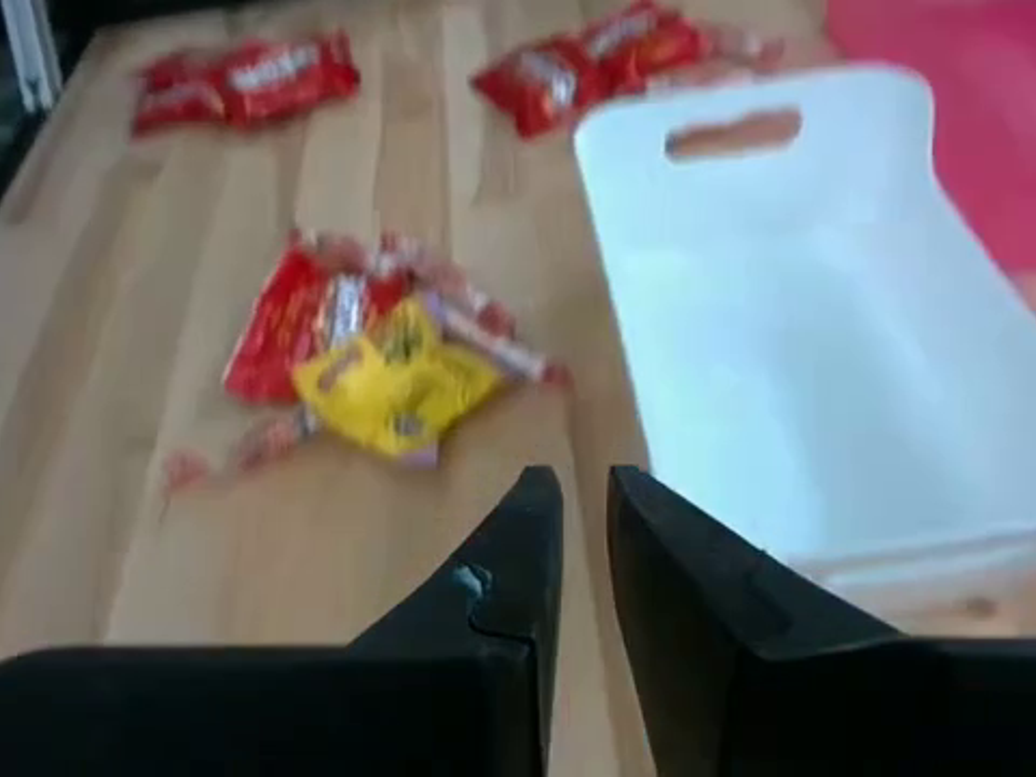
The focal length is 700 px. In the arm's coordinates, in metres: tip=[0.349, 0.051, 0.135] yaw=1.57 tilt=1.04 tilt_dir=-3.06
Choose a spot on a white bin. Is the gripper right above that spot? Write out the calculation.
White bin: pixel (873, 421)
Going straight down, the gripper lands at: (627, 724)
Error right in the picture: about 0.102 m
Error up in the picture: about 0.103 m
Picture right, in the arm's axes = (cos(yaw), sin(yaw)) = (cos(1.57), sin(1.57)) = (0.001, 1.000)
Picture up, in the arm's axes = (-sin(yaw), cos(yaw)) = (-1.000, 0.001)
Move = error right * picture right + error up * picture up = 0.102 * (0.001, 1.000) + 0.103 * (-1.000, 0.001) = (-0.103, 0.102) m
New position = tip + move = (0.349, 0.051) + (-0.103, 0.102) = (0.246, 0.153) m
Length of the move = sqrt((-0.103)^2 + 0.102^2) = 0.145 m
Lined up (within 0.02 m)? 0.145 >= 0.02, so no
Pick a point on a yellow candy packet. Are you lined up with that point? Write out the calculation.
Yellow candy packet: pixel (389, 389)
Going straight down, the gripper lands at: (627, 724)
Error right in the picture: about -0.082 m
Error up in the picture: about 0.117 m
Picture right, in the arm's axes = (cos(yaw), sin(yaw)) = (cos(1.57), sin(1.57)) = (0.001, 1.000)
Picture up, in the arm's axes = (-sin(yaw), cos(yaw)) = (-1.000, 0.001)
Move = error right * picture right + error up * picture up = -0.082 * (0.001, 1.000) + 0.117 * (-1.000, 0.001) = (-0.117, -0.082) m
New position = tip + move = (0.349, 0.051) + (-0.117, -0.082) = (0.232, -0.031) m
Length of the move = sqrt((-0.117)^2 + (-0.082)^2) = 0.143 m
Lined up (within 0.02 m)? 0.143 >= 0.02, so no
